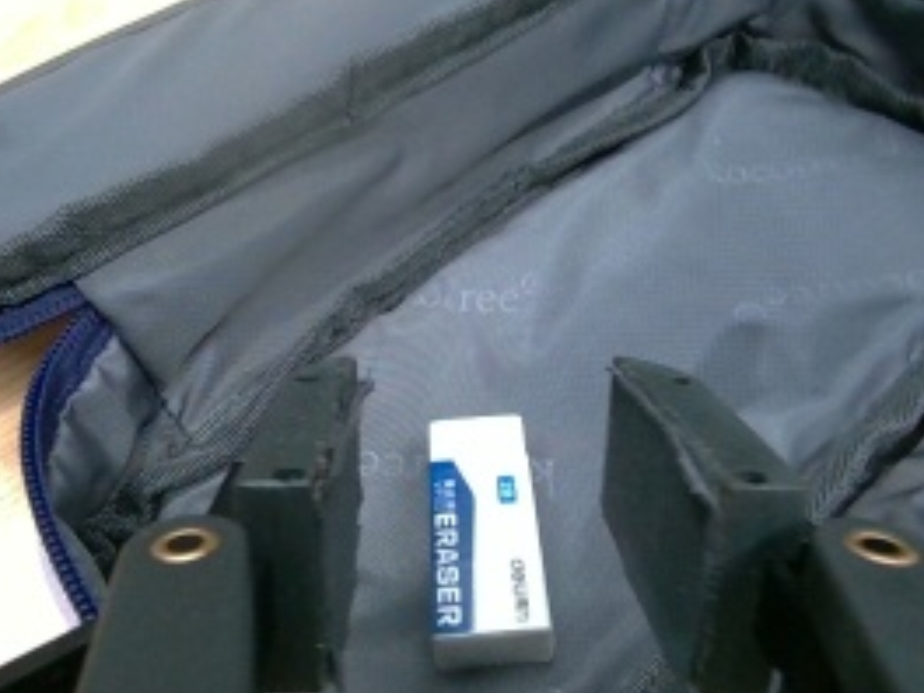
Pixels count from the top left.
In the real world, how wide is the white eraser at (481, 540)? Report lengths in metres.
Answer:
0.017m
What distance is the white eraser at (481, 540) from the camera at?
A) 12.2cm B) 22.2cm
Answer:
A
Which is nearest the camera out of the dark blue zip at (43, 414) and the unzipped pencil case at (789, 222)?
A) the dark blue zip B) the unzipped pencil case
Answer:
A
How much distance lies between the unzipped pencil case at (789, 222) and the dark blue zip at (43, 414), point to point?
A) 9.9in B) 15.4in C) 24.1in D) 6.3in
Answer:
D
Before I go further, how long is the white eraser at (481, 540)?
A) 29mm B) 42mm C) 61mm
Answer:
B
